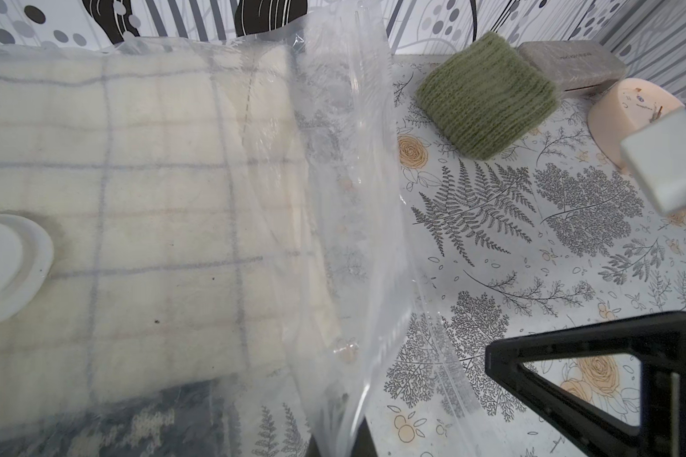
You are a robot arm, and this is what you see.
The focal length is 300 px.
Question: Report the depth value at the green knit seen at <486, 97>.
Answer: 28.8 centimeters

Question: Would a 30 centimeters slot accommodate the green knit seen at <486, 97> widthwise? (Y/N)
Answer: Y

Question: How far apart, point to point, are the green knit seen at <486, 97> and the cream checked cloth seen at <145, 154>?
Answer: 29.2 centimeters

